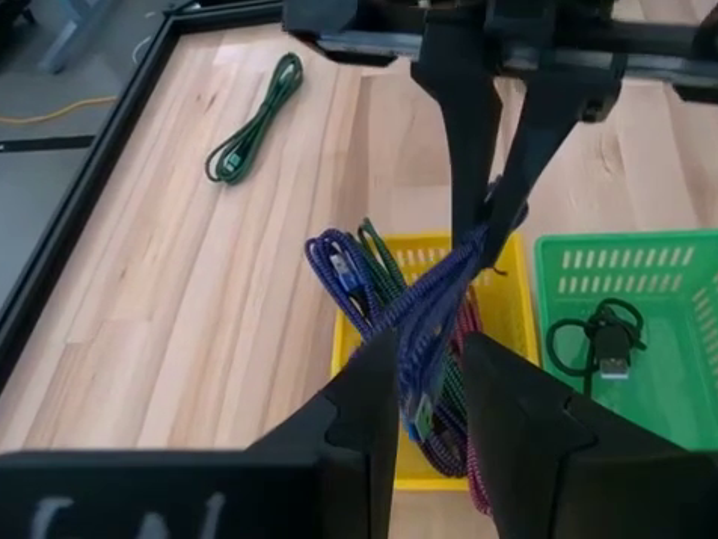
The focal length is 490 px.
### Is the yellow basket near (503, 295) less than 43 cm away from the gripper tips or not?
yes

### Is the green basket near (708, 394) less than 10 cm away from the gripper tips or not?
no

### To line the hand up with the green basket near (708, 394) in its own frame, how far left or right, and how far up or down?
17.7 cm right, 11.0 cm down

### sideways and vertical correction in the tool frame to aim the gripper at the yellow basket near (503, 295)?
6.3 cm right, 6.7 cm down

